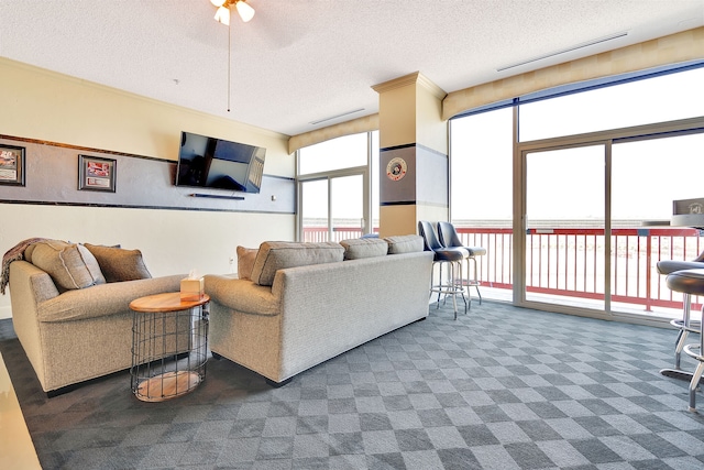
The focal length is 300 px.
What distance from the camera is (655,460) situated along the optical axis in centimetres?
132

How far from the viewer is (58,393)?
1.84 meters

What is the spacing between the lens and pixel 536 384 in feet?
6.44

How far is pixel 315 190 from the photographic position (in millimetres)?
6273

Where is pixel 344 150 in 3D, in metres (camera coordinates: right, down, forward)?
(-0.13, -1.59, 5.70)

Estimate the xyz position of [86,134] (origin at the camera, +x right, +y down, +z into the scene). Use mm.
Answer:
(-3442, -1297, 3938)

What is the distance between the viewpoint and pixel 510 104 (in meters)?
4.03

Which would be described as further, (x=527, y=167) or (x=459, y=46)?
(x=527, y=167)

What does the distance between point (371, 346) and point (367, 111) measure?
3.81m

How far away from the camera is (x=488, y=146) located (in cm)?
433

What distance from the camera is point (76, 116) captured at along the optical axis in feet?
12.7

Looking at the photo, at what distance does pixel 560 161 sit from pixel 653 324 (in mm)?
1999

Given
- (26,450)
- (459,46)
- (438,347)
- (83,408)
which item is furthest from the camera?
(459,46)

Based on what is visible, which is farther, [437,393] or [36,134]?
[36,134]

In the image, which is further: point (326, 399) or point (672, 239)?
point (672, 239)

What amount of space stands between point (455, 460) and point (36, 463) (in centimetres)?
177

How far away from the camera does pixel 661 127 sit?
3.12 metres

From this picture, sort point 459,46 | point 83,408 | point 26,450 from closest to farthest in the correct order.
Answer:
1. point 26,450
2. point 83,408
3. point 459,46

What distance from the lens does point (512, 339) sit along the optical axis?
9.06ft

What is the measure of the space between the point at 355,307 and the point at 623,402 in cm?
171

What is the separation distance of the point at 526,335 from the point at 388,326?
1.32 m

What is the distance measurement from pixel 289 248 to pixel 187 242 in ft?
11.9

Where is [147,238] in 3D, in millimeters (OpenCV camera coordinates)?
(-3001, 49, 4469)
